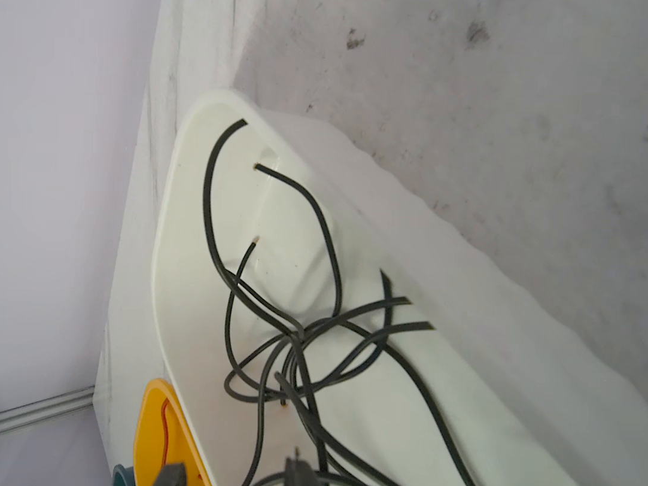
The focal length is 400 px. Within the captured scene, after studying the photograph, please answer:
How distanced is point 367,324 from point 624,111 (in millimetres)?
113

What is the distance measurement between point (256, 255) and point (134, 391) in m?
0.39

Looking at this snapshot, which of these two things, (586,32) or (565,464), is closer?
(565,464)

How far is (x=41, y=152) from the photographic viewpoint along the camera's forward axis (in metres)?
0.38

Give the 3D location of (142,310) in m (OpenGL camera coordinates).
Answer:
(-0.220, -0.077, -0.451)

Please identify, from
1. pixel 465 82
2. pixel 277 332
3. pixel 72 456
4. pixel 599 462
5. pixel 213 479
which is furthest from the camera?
pixel 72 456

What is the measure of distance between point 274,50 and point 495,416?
0.644 ft

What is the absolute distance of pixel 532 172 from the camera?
149 millimetres

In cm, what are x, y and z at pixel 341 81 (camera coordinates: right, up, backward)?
(0.6, 7.1, -19.9)

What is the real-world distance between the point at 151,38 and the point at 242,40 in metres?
0.18

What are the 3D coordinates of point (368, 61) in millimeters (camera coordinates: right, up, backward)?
(17, 75, -188)

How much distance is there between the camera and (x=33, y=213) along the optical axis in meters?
0.42

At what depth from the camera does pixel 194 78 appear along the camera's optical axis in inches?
11.88

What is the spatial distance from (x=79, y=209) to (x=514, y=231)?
478mm

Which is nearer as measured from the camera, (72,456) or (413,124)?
(413,124)

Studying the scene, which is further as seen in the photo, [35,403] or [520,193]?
[35,403]

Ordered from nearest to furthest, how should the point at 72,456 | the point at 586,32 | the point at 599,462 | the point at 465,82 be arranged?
the point at 599,462 → the point at 586,32 → the point at 465,82 → the point at 72,456

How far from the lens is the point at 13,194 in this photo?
0.39 m

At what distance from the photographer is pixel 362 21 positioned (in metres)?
0.19

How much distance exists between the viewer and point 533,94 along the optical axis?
14.7 cm

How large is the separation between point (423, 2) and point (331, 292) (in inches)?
4.86

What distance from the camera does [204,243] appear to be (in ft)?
0.80

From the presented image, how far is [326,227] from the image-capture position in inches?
8.09
